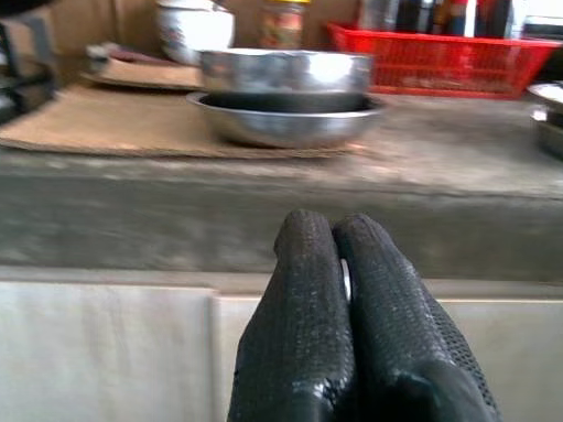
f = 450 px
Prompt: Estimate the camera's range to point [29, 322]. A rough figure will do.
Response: Roughly 35cm.

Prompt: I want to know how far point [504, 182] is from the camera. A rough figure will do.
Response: It's roughly 32cm from the lens.

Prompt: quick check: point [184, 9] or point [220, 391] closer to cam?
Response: Point [220, 391] is closest.

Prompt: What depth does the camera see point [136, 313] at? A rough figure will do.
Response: Around 35cm.

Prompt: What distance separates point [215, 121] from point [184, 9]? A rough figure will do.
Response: About 40cm.

